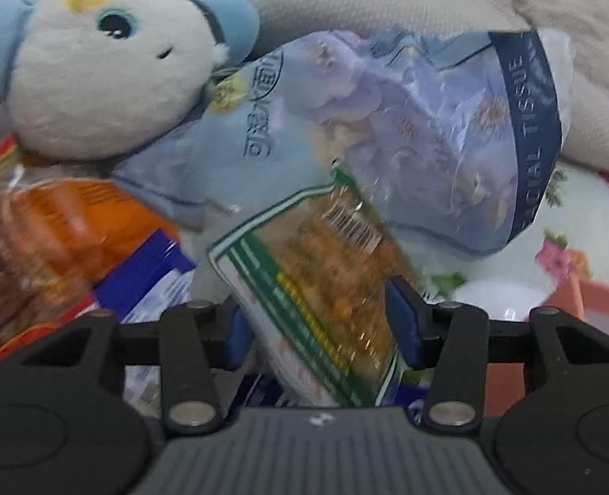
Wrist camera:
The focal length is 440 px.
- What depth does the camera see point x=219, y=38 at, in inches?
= 9.7
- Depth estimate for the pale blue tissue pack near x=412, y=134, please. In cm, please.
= 22.2
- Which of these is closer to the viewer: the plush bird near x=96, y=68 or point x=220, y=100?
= plush bird near x=96, y=68
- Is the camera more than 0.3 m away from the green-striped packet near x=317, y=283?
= No
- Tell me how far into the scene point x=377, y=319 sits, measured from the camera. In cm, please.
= 20.1
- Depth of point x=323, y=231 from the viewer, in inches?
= 8.1
